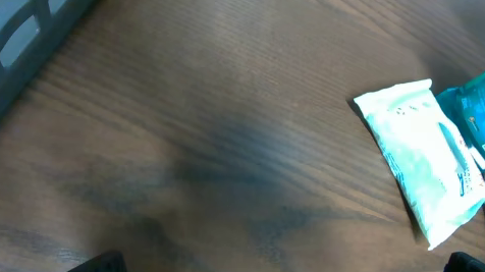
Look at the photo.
<question>Tell me how far into the scene the white wipes pack at (x=419, y=139) sits, measured from the camera.</question>
<answer>~24.1cm.</answer>
<question>In this image, is the white wipes pack at (x=419, y=139) narrower than 3cm?</question>
<answer>No.</answer>
<question>What size is the white wipes pack at (x=419, y=139) along its longest edge?</question>
<answer>~11.5cm.</answer>
